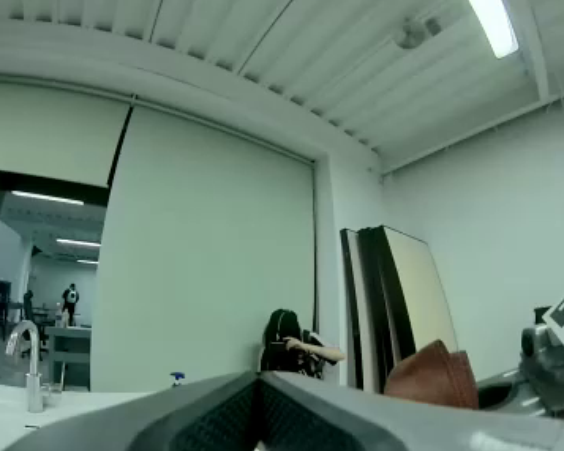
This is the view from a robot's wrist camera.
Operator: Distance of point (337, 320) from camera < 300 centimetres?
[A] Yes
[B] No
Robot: [A]
